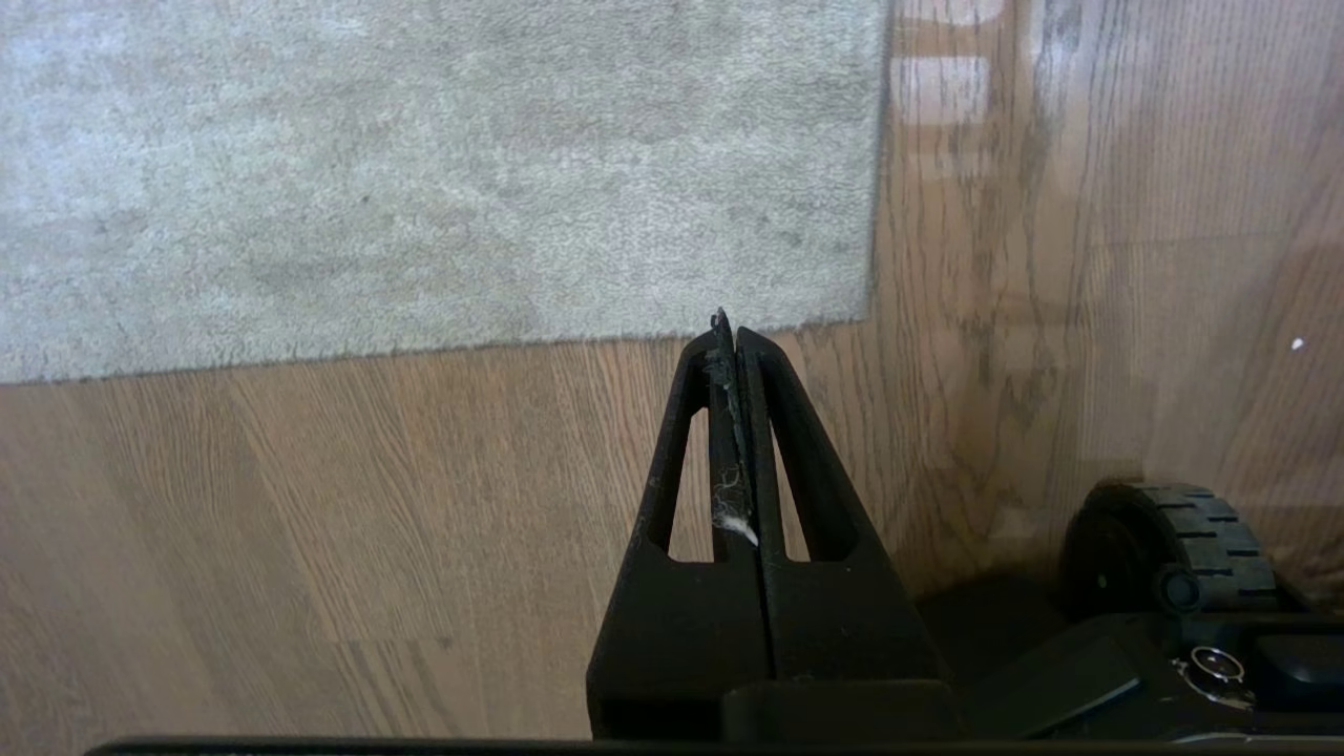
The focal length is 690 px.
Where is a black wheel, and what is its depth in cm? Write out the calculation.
Location: (1159, 542)
Endpoints: (1063, 552), (1259, 544)
Size in pixels = √((1259 - 1063)² + (552 - 544)²) = 196 px
True size ≈ 13.7 cm
Distance = focal length × true size / size in pixels = 690 × 13.7 / 196 = 48.2 cm
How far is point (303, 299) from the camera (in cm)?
48.6
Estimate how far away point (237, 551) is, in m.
0.591
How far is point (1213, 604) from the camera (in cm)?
41.8
